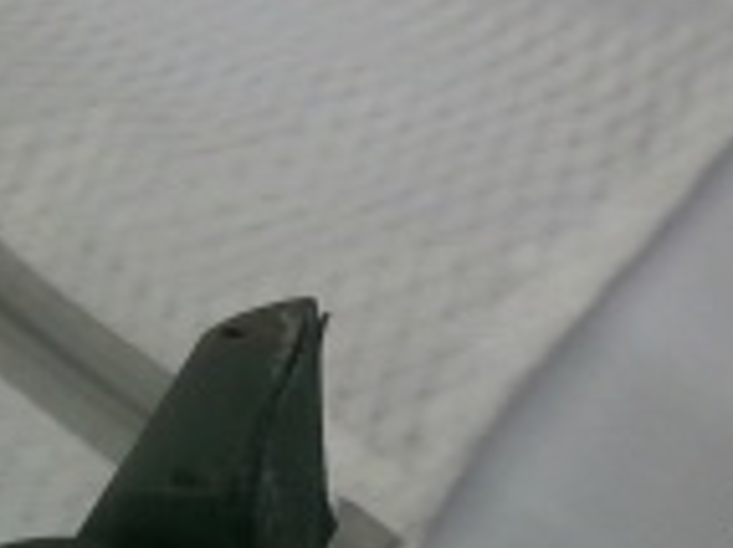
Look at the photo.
What's the z-distance of the spot at pixel 376,489 from the camera? Tell me briefly.
The depth of the spot at pixel 376,489 is 16.3 centimetres.
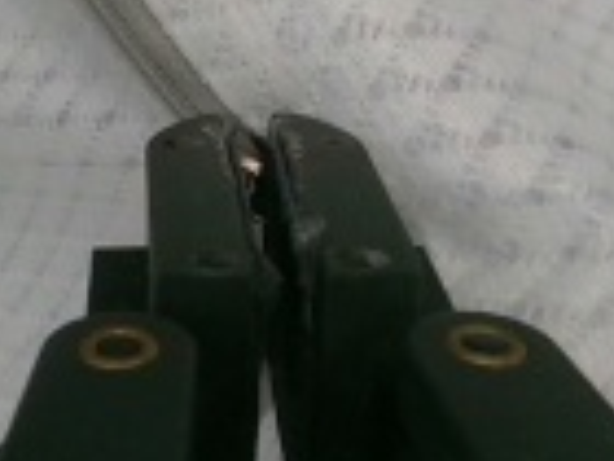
What's the z-distance of the spot at pixel 322,454 from the camera? Tell me briefly.
The depth of the spot at pixel 322,454 is 7.9 centimetres.
